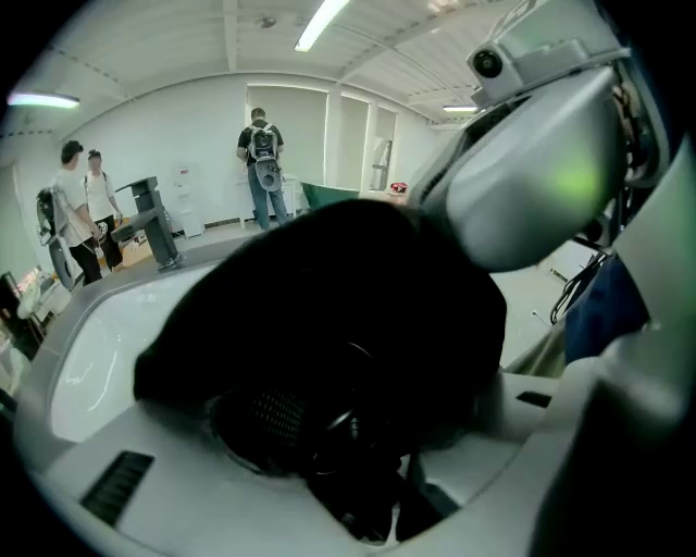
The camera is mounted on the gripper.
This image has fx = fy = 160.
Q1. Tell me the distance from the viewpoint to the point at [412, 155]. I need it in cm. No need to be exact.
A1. The depth is 371 cm.

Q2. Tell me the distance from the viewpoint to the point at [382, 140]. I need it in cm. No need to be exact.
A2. 336 cm, roughly.

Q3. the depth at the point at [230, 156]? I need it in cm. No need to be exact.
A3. It's 211 cm away.

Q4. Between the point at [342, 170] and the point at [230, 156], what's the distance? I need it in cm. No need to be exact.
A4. 233 cm

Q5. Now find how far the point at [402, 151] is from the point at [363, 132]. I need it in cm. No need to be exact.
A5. ~119 cm

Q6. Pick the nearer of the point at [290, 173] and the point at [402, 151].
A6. The point at [290, 173] is the nearer one.

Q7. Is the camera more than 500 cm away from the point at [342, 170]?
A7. No.

